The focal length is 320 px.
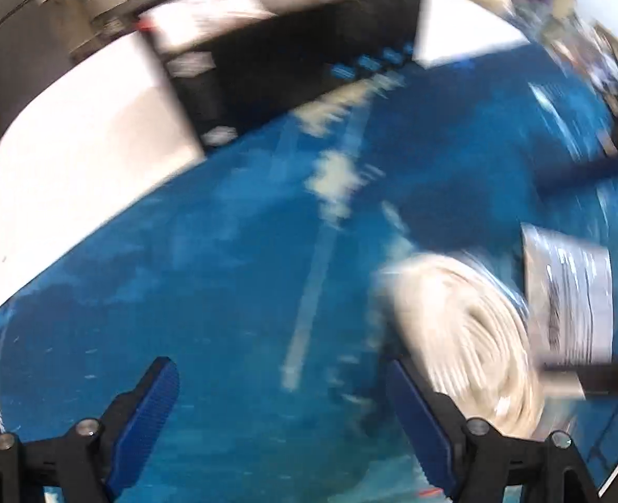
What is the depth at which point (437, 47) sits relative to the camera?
0.226m

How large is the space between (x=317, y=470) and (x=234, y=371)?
56 millimetres

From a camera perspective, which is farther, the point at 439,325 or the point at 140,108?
the point at 140,108

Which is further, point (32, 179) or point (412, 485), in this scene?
point (32, 179)

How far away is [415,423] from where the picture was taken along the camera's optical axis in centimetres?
8.5

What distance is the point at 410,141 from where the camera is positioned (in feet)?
0.578

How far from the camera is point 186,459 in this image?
112 mm

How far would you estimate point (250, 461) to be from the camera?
0.368 feet

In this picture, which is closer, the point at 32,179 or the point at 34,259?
the point at 34,259

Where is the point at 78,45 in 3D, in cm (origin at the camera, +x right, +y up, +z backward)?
(-125.5, 121.5, -117.5)

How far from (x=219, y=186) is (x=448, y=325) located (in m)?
0.133

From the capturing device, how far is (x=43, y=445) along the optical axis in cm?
5.3

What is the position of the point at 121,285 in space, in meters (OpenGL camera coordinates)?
(-0.098, -0.017, -0.147)

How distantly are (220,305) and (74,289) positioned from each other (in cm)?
9.4

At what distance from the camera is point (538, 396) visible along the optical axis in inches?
4.41

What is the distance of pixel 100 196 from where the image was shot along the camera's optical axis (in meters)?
0.175

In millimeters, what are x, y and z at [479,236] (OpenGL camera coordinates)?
(89, 9, -151)

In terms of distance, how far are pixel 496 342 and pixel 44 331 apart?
0.238 meters

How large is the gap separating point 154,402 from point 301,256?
0.297 feet

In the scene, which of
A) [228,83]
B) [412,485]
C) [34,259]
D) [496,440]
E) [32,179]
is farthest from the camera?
[32,179]

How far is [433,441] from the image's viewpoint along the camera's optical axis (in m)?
0.072

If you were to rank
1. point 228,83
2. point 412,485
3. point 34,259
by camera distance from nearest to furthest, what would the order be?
point 412,485 → point 228,83 → point 34,259

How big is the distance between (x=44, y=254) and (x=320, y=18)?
8.67 inches
